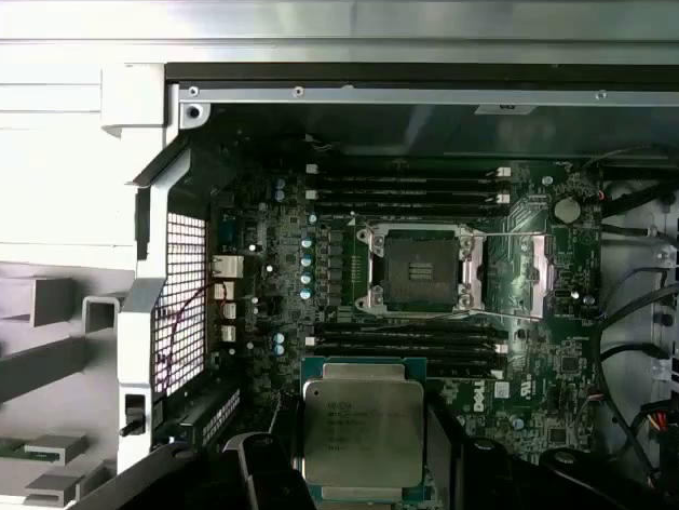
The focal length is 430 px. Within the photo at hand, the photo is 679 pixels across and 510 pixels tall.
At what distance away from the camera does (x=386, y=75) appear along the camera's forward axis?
19.8cm

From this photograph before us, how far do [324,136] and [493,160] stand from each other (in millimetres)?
141

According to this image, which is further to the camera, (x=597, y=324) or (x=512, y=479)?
(x=597, y=324)

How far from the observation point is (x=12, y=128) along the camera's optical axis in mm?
382

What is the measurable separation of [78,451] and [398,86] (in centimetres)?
39.2

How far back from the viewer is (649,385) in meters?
0.347

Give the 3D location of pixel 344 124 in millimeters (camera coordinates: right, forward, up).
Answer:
(3, 251, 76)

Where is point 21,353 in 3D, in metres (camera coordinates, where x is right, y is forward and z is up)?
(-0.234, 0.309, -0.073)

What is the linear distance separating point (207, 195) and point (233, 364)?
141mm

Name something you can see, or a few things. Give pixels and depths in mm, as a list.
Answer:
- motherboard (351, 266): 346 mm

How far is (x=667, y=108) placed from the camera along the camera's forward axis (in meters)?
0.197

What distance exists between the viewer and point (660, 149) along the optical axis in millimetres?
300

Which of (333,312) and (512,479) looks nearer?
(512,479)

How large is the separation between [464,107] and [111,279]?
320 mm

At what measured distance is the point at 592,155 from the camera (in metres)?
0.324

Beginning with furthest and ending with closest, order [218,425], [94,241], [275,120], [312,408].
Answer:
[94,241] → [218,425] → [275,120] → [312,408]

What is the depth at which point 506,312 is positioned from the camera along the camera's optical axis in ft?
1.117

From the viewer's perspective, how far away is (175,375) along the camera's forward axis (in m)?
0.249
